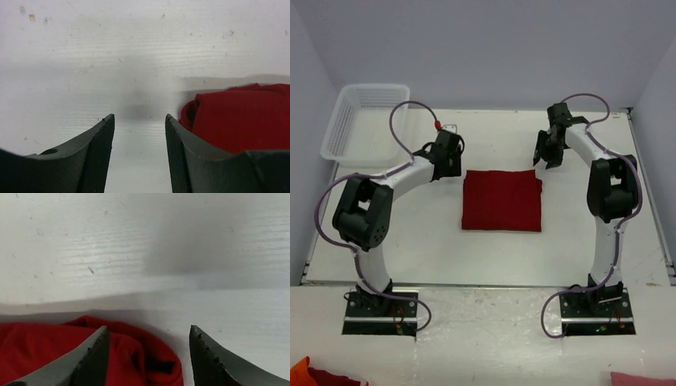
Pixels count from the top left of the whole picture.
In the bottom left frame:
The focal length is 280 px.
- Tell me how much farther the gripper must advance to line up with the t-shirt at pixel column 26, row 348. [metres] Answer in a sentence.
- Measured along the approach axis, the fingertips are short of the t-shirt at pixel column 26, row 348 by 0.008 meters.
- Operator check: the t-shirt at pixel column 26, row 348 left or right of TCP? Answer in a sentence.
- Measured against the claw, the t-shirt at pixel column 26, row 348 lies left.
